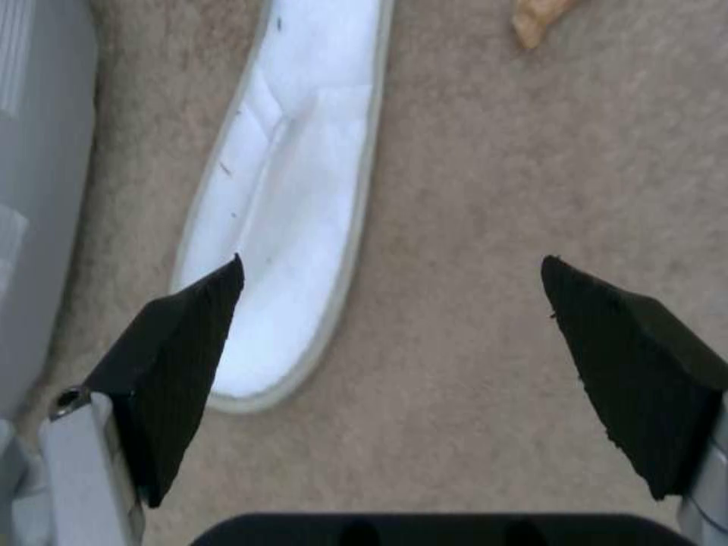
How far into the scene is the white slipper at [289, 189], counting from the camera? No need to be exact.
24 centimeters

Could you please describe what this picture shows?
A gripper with two dark fingers is held above a beige carpet, where a white slipper-like item with a grey edge lies beside a grey plastic object, with a small tan item near the top.

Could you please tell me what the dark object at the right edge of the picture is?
A gripper finger

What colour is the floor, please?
Beige-brown

